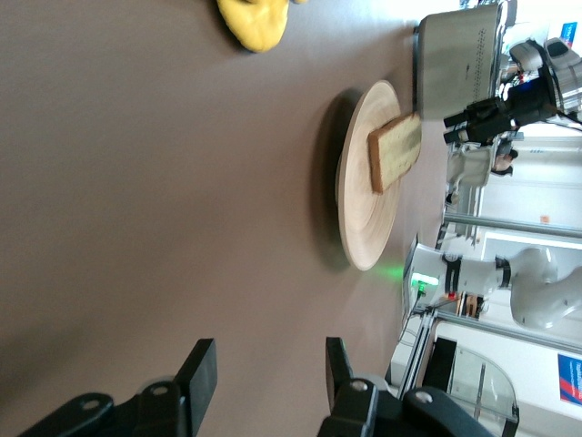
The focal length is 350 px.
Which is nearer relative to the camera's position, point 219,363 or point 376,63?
point 219,363

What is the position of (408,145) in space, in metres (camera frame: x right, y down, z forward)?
(0.208, -0.140, 0.636)

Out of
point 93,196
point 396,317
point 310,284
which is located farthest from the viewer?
point 396,317

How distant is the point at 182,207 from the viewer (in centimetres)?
27.5

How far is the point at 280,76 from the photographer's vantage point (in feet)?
1.212

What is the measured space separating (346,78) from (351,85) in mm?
23

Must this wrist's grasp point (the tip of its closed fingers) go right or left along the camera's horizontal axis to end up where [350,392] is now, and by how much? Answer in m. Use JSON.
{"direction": "right", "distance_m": 0.028}

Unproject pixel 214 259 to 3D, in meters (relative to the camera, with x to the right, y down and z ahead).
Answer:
(-0.071, 0.033, 0.314)

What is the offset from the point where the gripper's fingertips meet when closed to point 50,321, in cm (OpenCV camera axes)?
(-12.9, -0.5, 3.5)

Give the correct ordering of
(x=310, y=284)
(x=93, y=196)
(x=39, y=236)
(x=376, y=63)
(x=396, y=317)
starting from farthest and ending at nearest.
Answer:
(x=396, y=317) → (x=376, y=63) → (x=310, y=284) → (x=93, y=196) → (x=39, y=236)

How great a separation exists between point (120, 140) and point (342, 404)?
203 millimetres

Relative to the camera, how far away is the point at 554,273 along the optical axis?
0.950 m

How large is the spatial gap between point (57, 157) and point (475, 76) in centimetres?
87.7

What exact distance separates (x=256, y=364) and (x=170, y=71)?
0.309 metres

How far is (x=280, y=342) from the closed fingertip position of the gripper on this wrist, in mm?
290

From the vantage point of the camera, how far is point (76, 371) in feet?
0.710

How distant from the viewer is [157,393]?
4.42 inches

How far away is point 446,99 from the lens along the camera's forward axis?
85.9cm

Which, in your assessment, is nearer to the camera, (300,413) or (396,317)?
(300,413)

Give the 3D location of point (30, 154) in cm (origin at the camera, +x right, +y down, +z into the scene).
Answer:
(-13.7, -3.5, 18.1)

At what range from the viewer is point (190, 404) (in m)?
0.122

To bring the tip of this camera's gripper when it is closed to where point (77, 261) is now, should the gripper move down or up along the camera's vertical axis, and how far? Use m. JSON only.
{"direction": "up", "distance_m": 0.039}

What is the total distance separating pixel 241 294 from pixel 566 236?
1.700m

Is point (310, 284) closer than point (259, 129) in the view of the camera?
No

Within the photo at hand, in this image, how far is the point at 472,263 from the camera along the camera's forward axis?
104.6cm

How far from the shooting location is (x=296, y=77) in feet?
1.300

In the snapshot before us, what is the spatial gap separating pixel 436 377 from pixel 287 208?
1.902 m
